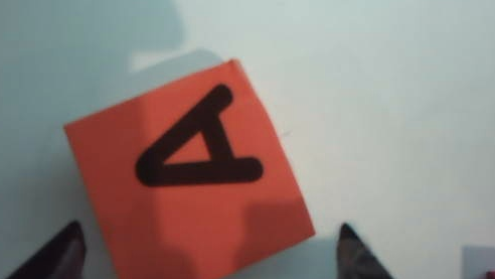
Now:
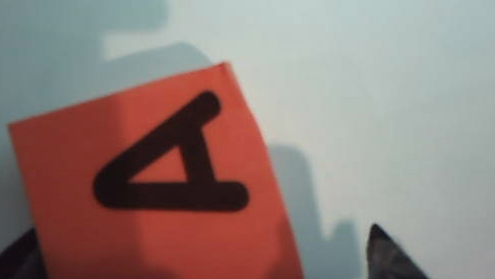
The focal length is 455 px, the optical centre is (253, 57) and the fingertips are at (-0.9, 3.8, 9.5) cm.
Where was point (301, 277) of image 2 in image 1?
[311, 231]
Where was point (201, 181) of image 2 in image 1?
[222, 159]
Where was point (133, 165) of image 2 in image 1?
[166, 150]
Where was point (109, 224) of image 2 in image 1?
[150, 198]
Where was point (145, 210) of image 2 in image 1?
[179, 185]
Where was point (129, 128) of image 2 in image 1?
[159, 120]
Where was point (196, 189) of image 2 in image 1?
[219, 166]
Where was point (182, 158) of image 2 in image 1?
[205, 141]
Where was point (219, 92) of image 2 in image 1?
[231, 84]
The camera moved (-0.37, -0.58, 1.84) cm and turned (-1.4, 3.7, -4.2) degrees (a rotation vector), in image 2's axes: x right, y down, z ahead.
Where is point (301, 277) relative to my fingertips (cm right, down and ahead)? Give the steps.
Match in image 1: (311, 231)
Lens distortion: small
Without the rotation = (311, 231) rotated by (1.4, -3.7, 4.2) degrees = (269, 220)
Parallax in y = 220 - 277 = -57 px
Pixels from centre = 220 - 57 = 163 px
Depth = (focal length * move down - pixels from centre * move ahead) / parallax = (455 * (-0.58) - 163 * 1.84) / (-57) = (-263.9 - 299.92) / (-57) = -563.82 / (-57) = 9.9 cm
Right of the camera = (x - centre x) * depth / focal length = (301 - 253) * 9.9 / 455 = 1.0 cm
Down from the camera = (y - centre y) * depth / focal length = (277 - 57) * 9.9 / 455 = 4.8 cm
Offset = (right, down, depth) - fingertips = (1.0, 4.8, 9.9) - (-0.9, 3.8, 9.5) = (1.9, 1.0, 0.4) cm
Would closing now pinch that exact spot? yes
